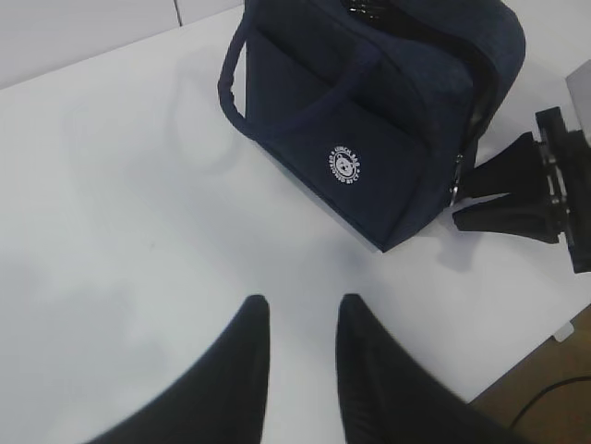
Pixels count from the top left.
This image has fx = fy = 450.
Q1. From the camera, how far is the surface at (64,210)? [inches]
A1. approximately 17 in

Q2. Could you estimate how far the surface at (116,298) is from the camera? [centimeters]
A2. approximately 39 cm

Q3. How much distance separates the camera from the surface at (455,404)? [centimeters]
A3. approximately 7 cm

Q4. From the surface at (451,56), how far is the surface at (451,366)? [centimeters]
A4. approximately 23 cm

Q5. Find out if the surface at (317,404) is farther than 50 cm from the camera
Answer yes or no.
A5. no

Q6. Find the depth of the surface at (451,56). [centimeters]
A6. approximately 32 cm

